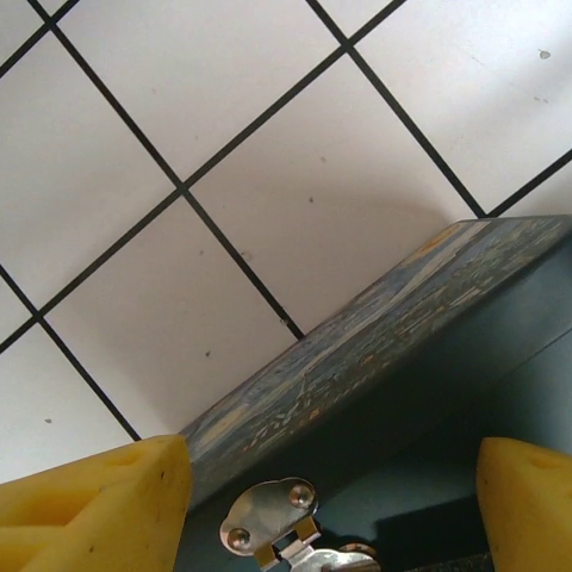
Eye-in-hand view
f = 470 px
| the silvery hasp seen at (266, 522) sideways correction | Left by 0.013m. |
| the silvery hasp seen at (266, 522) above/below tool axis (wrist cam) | Down by 0.011m. |
